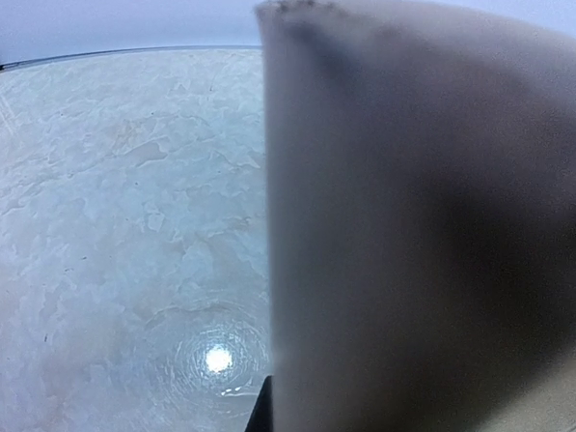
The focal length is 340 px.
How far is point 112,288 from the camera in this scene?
23.3 centimetres

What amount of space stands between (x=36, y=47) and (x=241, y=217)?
18.13 inches

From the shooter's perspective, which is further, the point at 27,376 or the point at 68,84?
the point at 68,84

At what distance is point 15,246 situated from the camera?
0.235 meters

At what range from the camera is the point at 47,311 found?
214mm

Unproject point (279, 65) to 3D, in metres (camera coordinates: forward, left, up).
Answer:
(0.384, 0.010, 0.181)

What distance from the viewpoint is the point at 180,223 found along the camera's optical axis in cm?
27.0

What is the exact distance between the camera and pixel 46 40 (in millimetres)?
381

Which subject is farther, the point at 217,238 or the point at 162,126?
the point at 162,126

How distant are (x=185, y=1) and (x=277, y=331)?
418mm

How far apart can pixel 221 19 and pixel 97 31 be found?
185mm

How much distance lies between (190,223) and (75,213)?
109 millimetres

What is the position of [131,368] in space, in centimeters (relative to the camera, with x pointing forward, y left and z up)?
(20.5, 10.9, -10.6)

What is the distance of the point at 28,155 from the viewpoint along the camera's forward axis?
289 millimetres

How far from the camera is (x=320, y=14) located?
40.1 centimetres

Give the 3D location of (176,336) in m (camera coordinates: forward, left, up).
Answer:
(0.222, 0.079, -0.085)

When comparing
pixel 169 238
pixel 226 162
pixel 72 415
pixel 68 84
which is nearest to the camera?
pixel 72 415

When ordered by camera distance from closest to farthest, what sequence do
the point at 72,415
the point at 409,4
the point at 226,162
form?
the point at 72,415 < the point at 226,162 < the point at 409,4

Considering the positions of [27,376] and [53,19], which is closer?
[27,376]

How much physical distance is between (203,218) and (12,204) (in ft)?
0.659

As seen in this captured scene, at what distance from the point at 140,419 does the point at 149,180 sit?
0.655 ft

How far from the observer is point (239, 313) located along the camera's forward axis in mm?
237

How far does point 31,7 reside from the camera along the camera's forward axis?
1.072 ft
